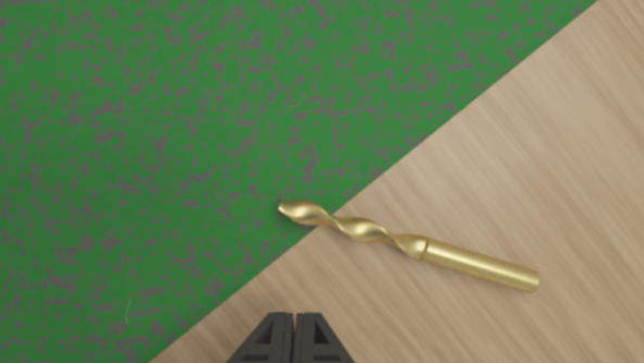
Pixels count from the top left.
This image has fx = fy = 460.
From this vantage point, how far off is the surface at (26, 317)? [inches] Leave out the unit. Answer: 5.8
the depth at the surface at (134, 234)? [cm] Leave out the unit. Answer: 14.7
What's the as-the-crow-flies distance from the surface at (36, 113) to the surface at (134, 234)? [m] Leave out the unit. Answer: 0.048
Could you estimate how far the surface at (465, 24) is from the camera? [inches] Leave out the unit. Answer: 5.8
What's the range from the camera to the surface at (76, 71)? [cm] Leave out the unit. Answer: 14.5
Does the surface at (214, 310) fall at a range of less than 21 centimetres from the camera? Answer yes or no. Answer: Yes
